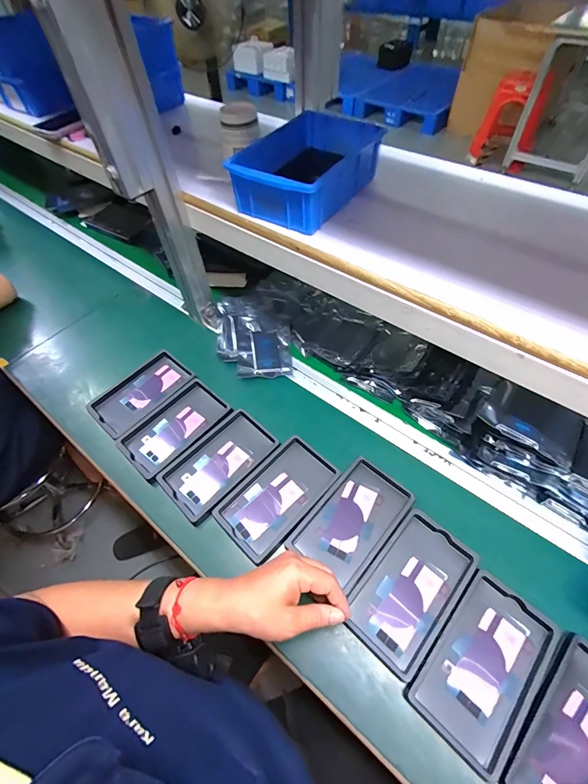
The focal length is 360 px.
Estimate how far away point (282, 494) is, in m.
0.482
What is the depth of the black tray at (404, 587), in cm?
42.0
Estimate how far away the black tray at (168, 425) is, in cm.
55.9
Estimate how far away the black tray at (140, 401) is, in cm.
60.4
